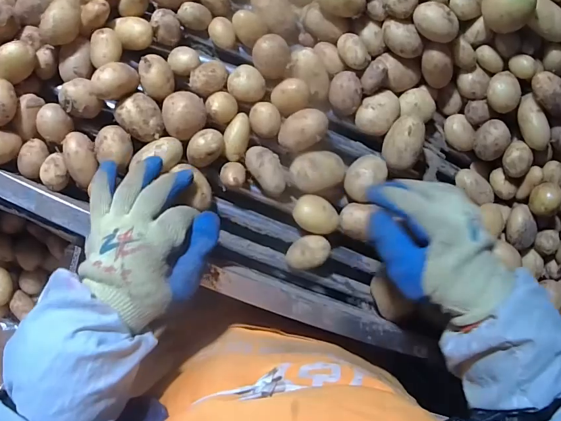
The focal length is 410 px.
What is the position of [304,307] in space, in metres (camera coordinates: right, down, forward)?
(0.027, 0.099, 0.408)

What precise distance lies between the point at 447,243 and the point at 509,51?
27.9cm

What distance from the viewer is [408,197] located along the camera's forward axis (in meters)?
0.35

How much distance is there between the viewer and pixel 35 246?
583 millimetres

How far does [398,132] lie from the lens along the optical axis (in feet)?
1.45

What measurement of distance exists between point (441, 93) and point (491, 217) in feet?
0.55

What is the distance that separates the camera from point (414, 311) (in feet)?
1.50

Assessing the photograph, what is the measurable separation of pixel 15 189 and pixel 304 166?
1.012 ft

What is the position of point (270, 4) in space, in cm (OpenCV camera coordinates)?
(-0.3, -23.9, 43.2)

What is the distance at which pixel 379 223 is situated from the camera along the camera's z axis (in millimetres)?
362

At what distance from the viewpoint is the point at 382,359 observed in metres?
0.46

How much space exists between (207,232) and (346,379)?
0.586 feet

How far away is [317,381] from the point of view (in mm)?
312

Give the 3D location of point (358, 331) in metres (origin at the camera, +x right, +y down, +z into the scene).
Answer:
(0.089, 0.130, 0.424)

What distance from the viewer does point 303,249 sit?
42.9 centimetres

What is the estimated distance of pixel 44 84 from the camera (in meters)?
0.40

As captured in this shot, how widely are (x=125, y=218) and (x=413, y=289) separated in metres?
0.26
